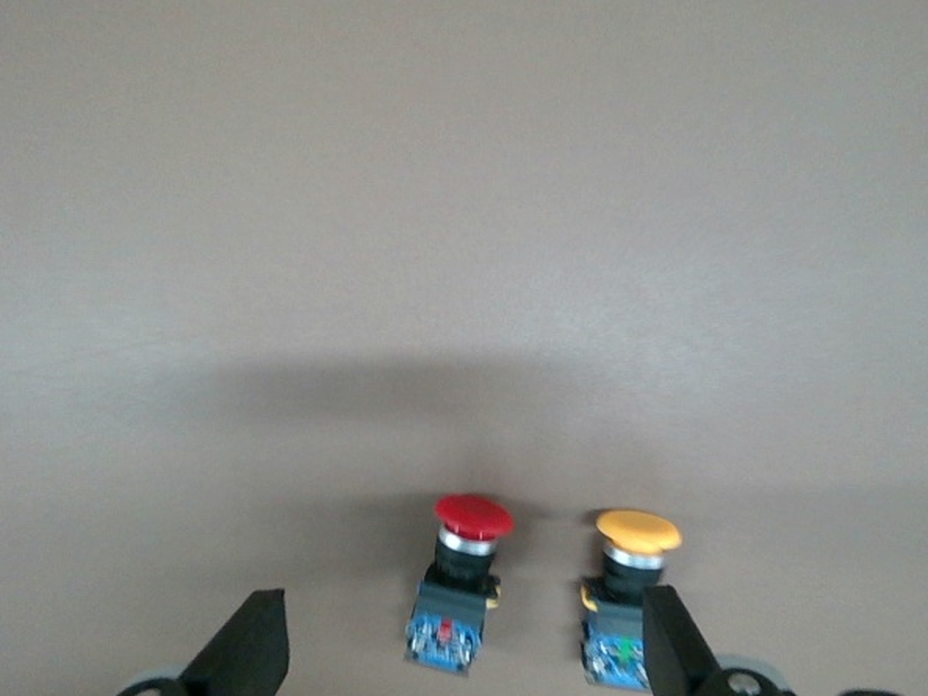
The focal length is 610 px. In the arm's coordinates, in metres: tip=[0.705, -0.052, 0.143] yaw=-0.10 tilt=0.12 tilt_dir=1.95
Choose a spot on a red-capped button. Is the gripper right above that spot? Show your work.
Red-capped button: at (471, 516)
Where the gripper would land: (495, 493)
Offset right in the image ≈ -0.009 m
Offset up in the image ≈ -0.007 m
Image right, in the arm's axes = (cos(yaw), sin(yaw)) = (cos(-0.10), sin(-0.10)) = (0.995, -0.100)
Image up, in the arm's axes = (-sin(yaw), cos(yaw)) = (0.100, 0.995)
Move = offset right · image right + offset up · image up = -0.009 · (0.995, -0.100) + (-0.007) · (0.100, 0.995) = (-0.010, -0.006) m
Goal = tip + move = (0.705, -0.052) + (-0.010, -0.006) = (0.695, -0.058) m
Length of the move = √((-0.010)² + (-0.006)²) = 0.012 m
Lined up (within 0.02 m)? 0.012 < 0.02, so yes
